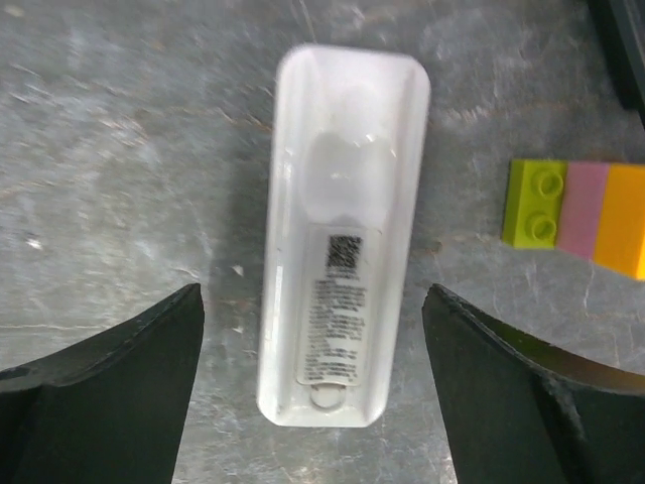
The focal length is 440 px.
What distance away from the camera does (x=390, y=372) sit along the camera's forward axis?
161 millimetres

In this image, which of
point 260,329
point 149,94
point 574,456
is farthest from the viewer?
point 260,329

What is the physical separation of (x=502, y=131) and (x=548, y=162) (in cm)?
2.0

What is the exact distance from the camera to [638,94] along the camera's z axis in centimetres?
14.3

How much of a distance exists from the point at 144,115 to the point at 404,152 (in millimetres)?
88

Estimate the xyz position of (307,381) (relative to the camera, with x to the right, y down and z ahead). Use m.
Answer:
(-0.005, 0.049, 0.151)

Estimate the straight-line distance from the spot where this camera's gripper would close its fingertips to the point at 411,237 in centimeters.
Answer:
4.4

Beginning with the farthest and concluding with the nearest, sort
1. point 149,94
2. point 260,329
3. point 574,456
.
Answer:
point 260,329
point 149,94
point 574,456

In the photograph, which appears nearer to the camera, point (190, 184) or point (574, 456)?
point (574, 456)

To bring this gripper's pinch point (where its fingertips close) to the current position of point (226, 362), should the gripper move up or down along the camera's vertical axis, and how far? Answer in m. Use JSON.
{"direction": "down", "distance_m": 0.030}

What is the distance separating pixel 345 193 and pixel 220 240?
5.1cm

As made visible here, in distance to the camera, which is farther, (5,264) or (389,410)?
(389,410)

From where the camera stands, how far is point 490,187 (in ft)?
0.54

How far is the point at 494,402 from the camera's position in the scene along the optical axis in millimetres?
90

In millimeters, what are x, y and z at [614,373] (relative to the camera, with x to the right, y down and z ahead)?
(52, 23, 77)

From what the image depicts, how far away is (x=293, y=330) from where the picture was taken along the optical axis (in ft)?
0.48

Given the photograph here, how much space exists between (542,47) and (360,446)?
0.17 m

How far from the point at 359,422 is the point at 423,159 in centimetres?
9.9

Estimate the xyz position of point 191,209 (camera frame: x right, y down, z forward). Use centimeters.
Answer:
(-4.7, -1.2, 15.5)

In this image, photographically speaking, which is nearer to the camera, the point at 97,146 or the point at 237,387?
the point at 97,146

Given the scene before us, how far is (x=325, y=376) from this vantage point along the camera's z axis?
0.495 ft

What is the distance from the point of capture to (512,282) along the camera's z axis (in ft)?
0.57

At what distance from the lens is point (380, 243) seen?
142 millimetres

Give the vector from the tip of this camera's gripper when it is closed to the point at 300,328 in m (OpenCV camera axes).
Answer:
(-0.004, 0.012, -0.003)

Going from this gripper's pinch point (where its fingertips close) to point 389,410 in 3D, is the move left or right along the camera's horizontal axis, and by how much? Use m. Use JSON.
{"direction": "right", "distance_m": 0.031}

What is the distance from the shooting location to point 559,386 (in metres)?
0.07

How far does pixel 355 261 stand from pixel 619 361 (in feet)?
0.44
